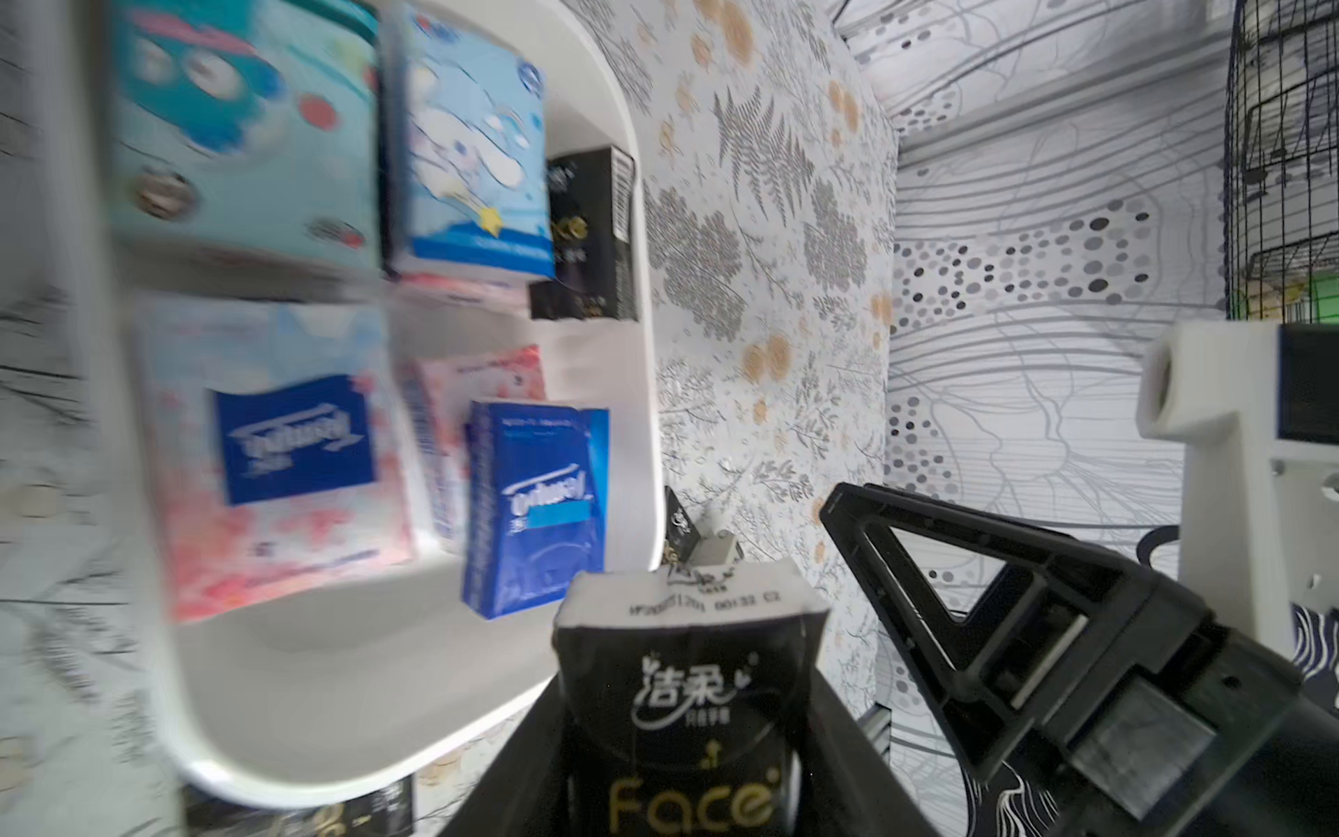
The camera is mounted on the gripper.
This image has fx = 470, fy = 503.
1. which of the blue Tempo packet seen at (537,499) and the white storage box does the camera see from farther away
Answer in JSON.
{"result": "white storage box"}
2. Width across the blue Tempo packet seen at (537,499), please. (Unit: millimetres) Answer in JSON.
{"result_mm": 53}
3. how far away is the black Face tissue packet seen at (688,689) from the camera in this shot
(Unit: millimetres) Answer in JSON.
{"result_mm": 68}
